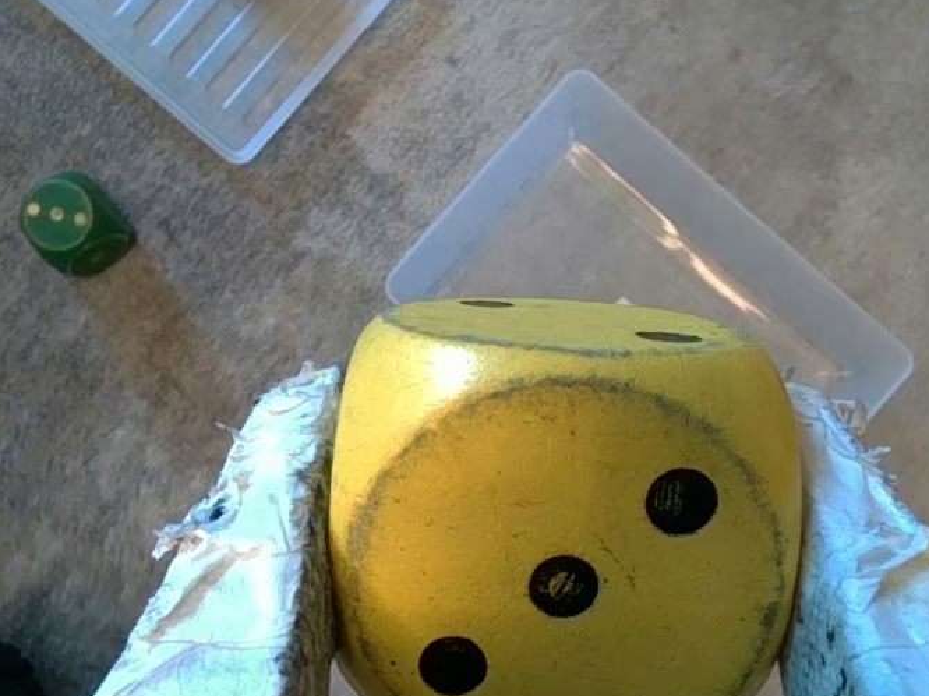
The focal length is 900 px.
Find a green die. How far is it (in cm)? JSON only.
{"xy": [73, 223], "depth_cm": 55.0}
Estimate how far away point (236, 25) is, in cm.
59.8
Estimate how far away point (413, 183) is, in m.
0.597
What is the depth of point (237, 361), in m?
0.597
